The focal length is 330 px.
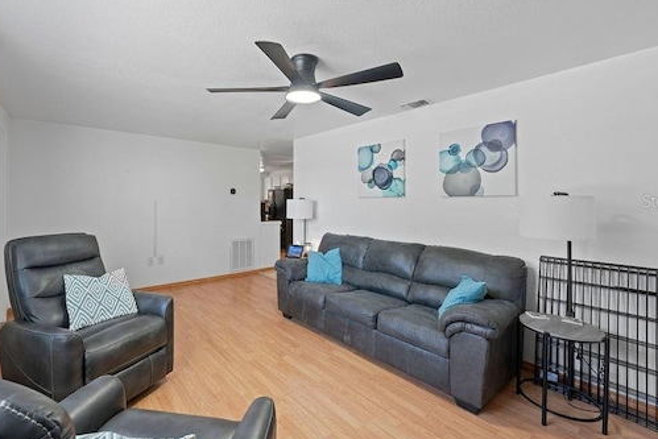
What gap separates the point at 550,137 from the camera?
2.81 metres

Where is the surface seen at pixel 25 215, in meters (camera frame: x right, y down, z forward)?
(-3.72, -0.05, 3.71)

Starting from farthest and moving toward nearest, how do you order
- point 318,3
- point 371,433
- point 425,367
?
1. point 425,367
2. point 371,433
3. point 318,3

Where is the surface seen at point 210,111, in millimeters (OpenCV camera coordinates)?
(-1318, -1193, 3462)

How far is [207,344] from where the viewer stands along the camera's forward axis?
3.09 m

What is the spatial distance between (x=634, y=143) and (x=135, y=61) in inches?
139

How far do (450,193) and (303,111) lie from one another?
1.76 m

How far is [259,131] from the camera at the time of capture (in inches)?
178

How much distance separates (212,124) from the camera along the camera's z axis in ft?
13.4

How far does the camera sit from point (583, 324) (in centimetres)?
236

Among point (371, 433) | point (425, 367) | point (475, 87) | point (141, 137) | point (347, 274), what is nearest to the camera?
point (371, 433)

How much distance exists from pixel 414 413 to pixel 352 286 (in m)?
1.50

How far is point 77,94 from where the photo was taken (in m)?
2.84

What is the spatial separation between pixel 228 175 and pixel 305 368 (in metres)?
3.89

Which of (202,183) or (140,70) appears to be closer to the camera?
(140,70)

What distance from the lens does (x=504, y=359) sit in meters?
2.54

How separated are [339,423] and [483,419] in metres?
0.92

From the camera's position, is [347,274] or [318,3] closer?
[318,3]

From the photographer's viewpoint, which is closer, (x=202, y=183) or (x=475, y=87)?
(x=475, y=87)

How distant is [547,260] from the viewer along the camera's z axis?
111 inches

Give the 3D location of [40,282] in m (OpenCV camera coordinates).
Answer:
(-2.11, 0.46, 2.25)

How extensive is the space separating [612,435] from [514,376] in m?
0.65

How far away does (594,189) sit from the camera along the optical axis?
8.67 feet
